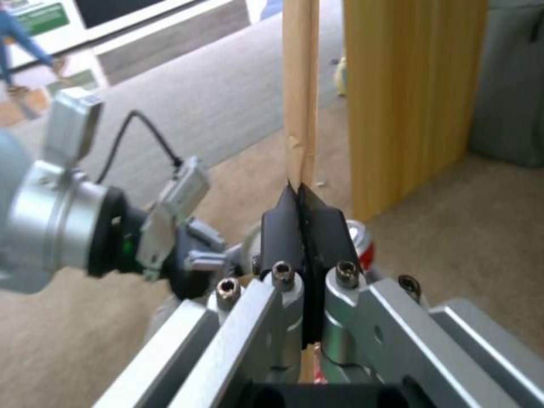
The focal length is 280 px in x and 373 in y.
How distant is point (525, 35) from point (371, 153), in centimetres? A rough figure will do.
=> Approx. 46cm
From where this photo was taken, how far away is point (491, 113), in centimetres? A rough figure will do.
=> Approx. 76cm
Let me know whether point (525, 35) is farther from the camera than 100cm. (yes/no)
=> No
